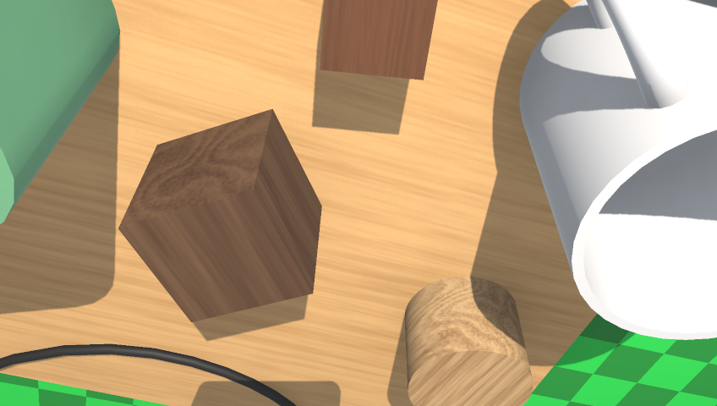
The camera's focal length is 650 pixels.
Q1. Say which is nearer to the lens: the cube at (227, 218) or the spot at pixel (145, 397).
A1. The cube at (227, 218).

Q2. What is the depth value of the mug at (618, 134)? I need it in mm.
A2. 158mm.

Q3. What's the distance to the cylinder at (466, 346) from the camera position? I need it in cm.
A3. 25.7cm.

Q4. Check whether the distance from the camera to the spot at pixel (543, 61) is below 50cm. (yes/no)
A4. Yes.

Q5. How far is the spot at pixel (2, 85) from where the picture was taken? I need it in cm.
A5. 15.1cm.

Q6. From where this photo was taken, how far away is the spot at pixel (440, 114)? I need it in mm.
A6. 234mm.

